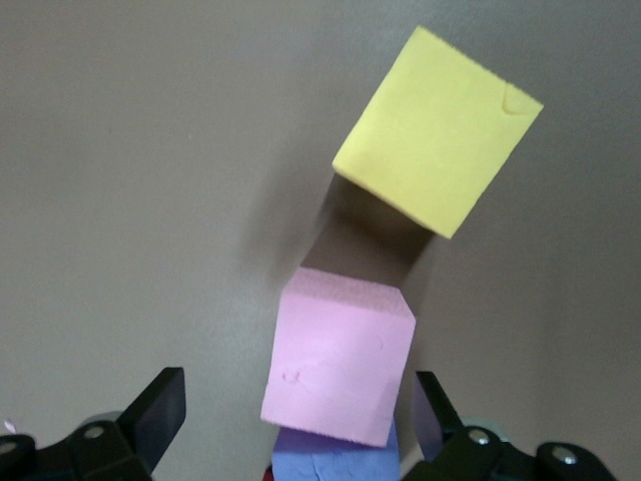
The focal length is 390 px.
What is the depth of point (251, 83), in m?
0.21
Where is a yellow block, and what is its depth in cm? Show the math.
Position in the image: (442, 124)
Edges: (392, 204), (480, 66)
Span in the image = √((480 - 392)² + (204 - 66)²) = 164 px
True span ≈ 6.3 cm
Depth = focal length · true span / span in the image = 390 · 6.3 / 164 = 15.0 cm
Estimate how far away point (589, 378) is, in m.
0.23
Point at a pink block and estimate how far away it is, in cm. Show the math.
Position in the image: (344, 328)
Edges: (275, 342), (402, 370)
Span in the image = √((402 - 275)² + (370 - 342)²) = 130 px
True span ≈ 5.8 cm
Depth = focal length · true span / span in the image = 390 · 5.8 / 130 = 17.4 cm
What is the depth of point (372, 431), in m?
0.18
